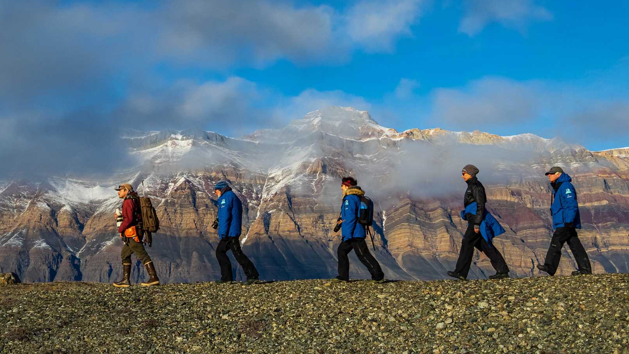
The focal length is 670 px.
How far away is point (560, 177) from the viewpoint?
21208 millimetres

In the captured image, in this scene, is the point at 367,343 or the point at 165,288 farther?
the point at 165,288

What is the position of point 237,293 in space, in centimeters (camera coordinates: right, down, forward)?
(-239, 358, 2047)

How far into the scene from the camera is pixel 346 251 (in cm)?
2146

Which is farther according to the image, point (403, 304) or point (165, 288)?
point (165, 288)

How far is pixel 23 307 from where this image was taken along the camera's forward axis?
731 inches

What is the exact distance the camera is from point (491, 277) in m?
20.6

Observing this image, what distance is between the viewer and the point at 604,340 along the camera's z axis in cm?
1440

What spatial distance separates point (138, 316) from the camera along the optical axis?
17.7m

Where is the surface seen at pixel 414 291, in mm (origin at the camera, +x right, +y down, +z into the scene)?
(2839, 3251, 19030)

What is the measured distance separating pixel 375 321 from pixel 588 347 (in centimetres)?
494

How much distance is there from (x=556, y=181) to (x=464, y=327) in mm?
7485

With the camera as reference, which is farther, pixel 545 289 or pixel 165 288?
pixel 165 288

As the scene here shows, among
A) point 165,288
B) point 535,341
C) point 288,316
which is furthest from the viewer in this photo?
point 165,288

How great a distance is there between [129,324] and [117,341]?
1065 millimetres

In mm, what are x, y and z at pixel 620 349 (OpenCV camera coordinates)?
(6372, 3587, 13959)

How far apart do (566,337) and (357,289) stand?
21.6ft

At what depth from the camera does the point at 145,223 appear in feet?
74.6

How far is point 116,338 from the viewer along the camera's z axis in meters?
16.1

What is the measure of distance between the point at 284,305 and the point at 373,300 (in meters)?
2.45

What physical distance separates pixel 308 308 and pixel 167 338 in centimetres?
392

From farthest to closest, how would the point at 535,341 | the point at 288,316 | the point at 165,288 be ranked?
the point at 165,288 > the point at 288,316 > the point at 535,341

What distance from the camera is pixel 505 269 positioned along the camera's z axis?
2079 cm
